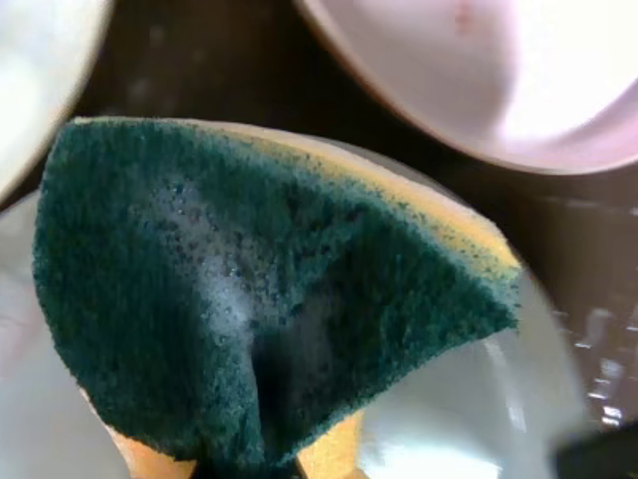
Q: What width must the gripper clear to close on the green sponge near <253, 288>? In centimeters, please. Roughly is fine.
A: 7 centimeters
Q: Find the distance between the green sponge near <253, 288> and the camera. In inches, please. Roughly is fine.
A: 3 inches
